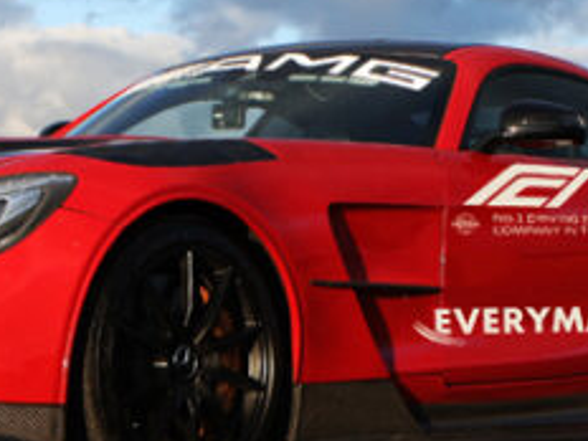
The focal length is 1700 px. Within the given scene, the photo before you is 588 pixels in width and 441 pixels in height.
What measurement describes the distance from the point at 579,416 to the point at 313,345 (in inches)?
51.7

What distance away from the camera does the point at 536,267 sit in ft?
18.2

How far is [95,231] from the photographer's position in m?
4.30

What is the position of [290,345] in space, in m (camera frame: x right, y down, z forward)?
(-0.01, 0.35, 4.77)

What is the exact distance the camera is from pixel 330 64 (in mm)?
5813

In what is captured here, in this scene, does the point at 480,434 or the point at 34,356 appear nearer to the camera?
the point at 34,356

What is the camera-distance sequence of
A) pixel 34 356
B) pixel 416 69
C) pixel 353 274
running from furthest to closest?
1. pixel 416 69
2. pixel 353 274
3. pixel 34 356

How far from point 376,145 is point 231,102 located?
0.65 m

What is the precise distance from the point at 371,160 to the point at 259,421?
3.13 ft

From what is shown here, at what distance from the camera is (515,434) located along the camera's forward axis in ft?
17.8

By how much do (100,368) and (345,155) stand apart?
1.21 meters

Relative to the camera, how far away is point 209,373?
455 centimetres

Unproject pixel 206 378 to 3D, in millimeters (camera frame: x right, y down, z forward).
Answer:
(-234, 423, 4548)

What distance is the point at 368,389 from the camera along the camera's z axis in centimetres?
494

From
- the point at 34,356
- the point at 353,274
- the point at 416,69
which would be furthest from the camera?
the point at 416,69

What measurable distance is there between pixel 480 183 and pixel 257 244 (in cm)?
100

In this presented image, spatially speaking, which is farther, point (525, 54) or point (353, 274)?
point (525, 54)

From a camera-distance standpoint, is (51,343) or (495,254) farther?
(495,254)

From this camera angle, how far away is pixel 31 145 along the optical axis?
483 centimetres

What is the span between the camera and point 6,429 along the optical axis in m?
4.19

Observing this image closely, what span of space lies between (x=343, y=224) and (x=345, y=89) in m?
0.81

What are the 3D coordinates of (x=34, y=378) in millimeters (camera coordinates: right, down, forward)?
(-642, 392, 4188)

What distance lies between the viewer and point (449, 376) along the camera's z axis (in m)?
5.23
